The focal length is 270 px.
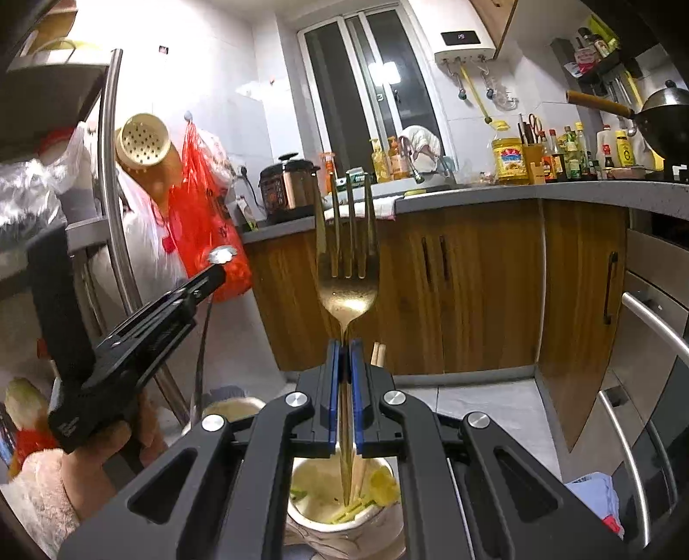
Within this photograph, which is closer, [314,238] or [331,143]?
[314,238]

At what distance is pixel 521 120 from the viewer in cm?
87.9

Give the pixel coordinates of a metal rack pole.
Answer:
(111,194)

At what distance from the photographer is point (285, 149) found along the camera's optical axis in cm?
135.0

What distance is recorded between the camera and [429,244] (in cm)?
86.2

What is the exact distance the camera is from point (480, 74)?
96.0cm

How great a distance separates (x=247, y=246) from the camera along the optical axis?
110.4 cm

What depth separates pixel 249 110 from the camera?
119.9 cm

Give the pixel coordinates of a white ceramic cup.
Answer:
(345,518)

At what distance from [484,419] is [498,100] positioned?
5.112ft

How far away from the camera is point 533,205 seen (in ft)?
2.283

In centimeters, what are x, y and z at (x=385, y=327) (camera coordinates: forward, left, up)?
(101.5, -15.8, -18.4)

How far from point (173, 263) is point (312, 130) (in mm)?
1248

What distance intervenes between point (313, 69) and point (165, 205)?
1436 millimetres

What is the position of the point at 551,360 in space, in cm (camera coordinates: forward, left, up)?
(68.3, -71.9, -27.4)

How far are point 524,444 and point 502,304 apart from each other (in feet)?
1.696

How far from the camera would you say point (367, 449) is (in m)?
0.066

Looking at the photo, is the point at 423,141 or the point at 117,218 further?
the point at 423,141

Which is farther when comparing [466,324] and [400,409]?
[466,324]

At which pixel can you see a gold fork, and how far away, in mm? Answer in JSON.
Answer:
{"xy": [347, 258], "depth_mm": 111}
